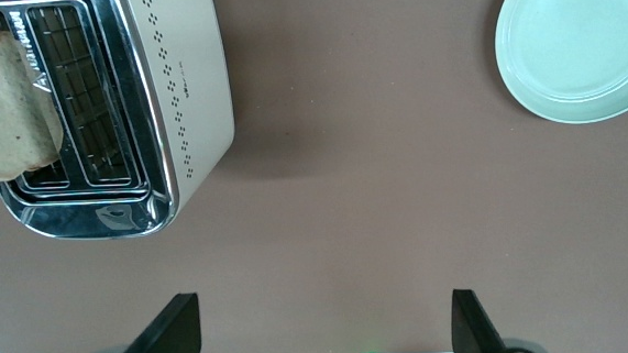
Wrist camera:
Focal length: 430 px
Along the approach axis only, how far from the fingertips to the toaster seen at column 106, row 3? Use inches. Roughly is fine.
5 inches
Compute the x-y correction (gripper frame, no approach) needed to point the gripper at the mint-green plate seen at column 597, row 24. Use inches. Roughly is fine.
Right 10 inches, up 6 inches
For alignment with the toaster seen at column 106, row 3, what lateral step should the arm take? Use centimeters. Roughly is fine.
Left 16 centimeters
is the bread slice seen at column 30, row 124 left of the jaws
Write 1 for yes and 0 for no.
1
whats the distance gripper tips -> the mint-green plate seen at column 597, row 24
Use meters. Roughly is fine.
0.43 meters
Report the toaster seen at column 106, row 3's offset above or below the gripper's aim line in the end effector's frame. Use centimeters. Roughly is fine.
Up 14 centimeters
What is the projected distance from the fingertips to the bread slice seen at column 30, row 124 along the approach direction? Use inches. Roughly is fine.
6 inches
